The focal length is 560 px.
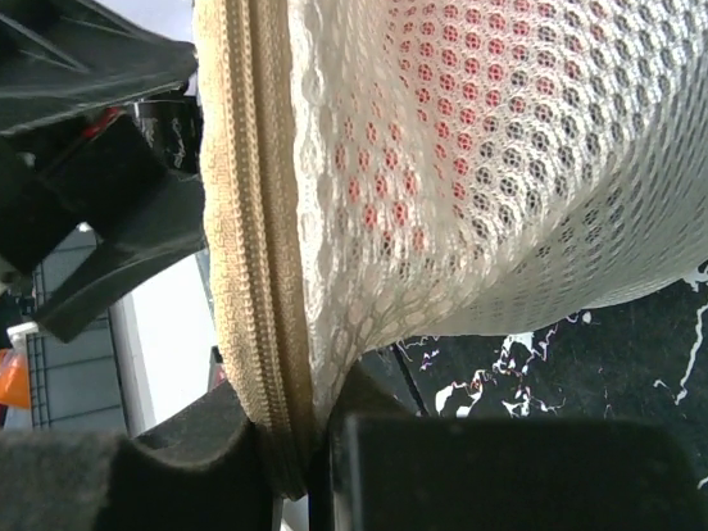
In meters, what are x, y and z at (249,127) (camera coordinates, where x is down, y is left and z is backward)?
(-0.018, 0.014, -0.072)

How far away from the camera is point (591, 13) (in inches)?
4.15

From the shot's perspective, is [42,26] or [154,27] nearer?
[42,26]

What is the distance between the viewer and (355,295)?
0.089 meters

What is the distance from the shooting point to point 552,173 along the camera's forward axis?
106 millimetres

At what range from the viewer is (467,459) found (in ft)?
0.110

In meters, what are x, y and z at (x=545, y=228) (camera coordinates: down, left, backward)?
(-0.007, -0.037, -0.110)

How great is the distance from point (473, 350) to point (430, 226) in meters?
0.203

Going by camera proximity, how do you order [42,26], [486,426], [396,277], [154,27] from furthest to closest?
1. [154,27]
2. [42,26]
3. [396,277]
4. [486,426]

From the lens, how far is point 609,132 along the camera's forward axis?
0.107 m

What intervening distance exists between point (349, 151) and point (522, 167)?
0.038 meters

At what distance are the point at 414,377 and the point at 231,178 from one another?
0.294m

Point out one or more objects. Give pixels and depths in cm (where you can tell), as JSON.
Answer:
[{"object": "bra", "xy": [372, 202], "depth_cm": 9.0}, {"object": "mesh laundry bag", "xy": [584, 112]}]

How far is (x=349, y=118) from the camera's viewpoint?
87 millimetres

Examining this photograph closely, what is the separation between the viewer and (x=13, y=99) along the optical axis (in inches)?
7.15

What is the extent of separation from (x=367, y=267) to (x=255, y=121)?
3.0 centimetres

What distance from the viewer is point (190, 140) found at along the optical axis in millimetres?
470

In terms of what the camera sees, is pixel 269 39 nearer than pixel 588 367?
Yes
